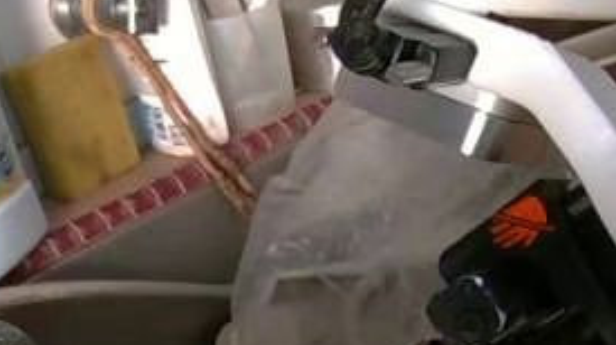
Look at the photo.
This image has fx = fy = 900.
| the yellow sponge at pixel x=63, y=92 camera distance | 0.575 m |
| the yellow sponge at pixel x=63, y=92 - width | 0.069 m |
